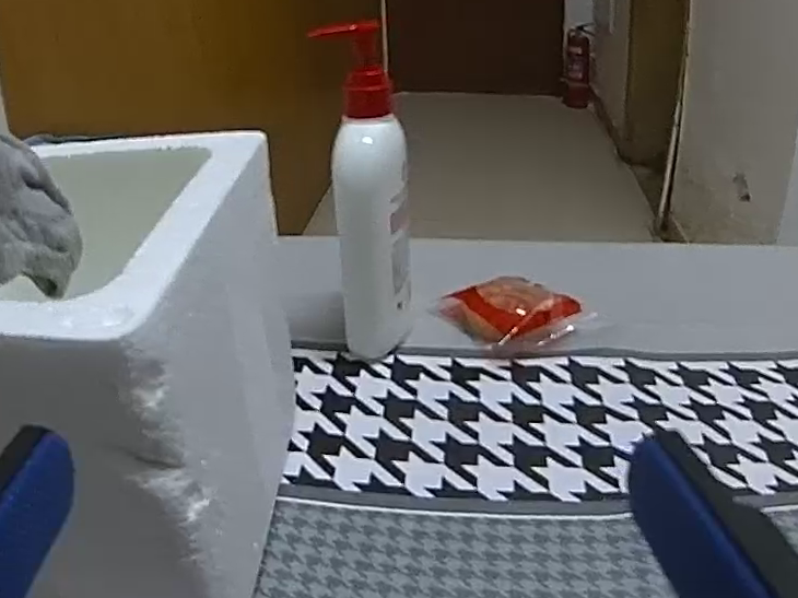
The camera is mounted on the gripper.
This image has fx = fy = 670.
Would sliding the red snack packet at (513, 312) rightward in the image start closing the horizontal gap to the sock at (10, 184)?

no

Which side of the sock at (10, 184), left or right, should a spoon go if it must sit between the sock at (10, 184) and the red snack packet at (513, 312) in the picture?

right

Suppose the box at (43, 371) gets nudged to the right in the picture; would it end up more centred?

yes

Suppose someone stood far beyond both objects, looking straight back toward the camera. Which would be nearer to them, the sock at (10, 184) or the red snack packet at (513, 312)?

the red snack packet

Counting pixel rows from the top of the image, which of the sock at (10, 184) or the red snack packet at (513, 312) has the higher row index?

the red snack packet

